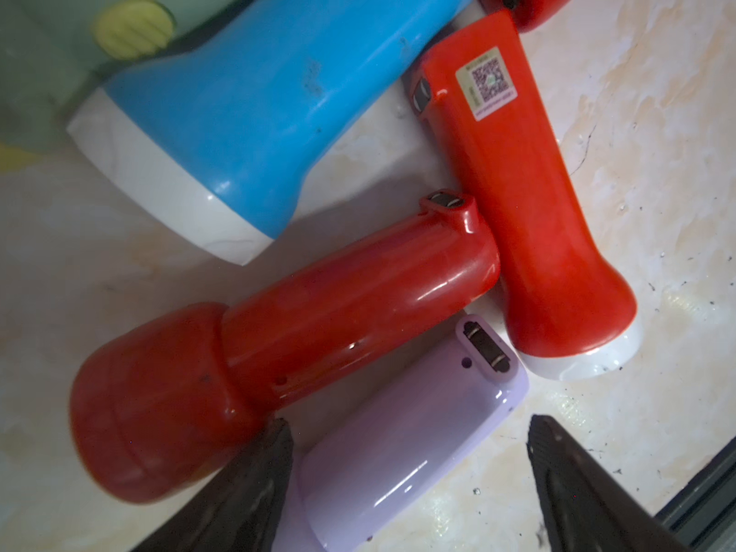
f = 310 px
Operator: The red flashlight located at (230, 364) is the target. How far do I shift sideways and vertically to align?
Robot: 4.8 centimetres to the left, then 2.8 centimetres up.
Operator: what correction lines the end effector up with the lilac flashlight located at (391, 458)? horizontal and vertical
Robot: 0.5 centimetres to the left, then 1.0 centimetres down.
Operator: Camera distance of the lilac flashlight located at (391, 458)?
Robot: Approximately 10.1 centimetres.
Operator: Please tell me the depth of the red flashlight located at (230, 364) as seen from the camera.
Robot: Approximately 8.3 centimetres.
